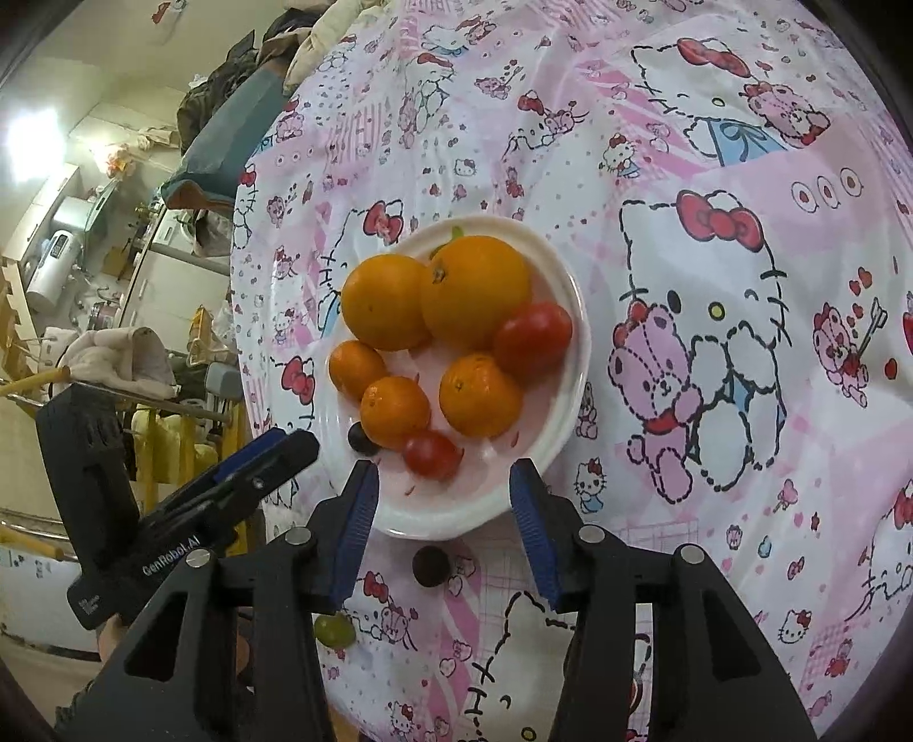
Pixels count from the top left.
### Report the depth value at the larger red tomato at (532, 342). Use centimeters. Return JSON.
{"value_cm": 14.6}

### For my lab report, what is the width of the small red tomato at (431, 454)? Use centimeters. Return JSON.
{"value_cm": 3.3}

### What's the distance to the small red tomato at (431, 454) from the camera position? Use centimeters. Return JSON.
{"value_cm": 17.9}

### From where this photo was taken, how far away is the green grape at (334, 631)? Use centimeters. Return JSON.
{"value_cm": 19.6}

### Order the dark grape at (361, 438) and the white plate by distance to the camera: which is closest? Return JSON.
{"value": "white plate"}

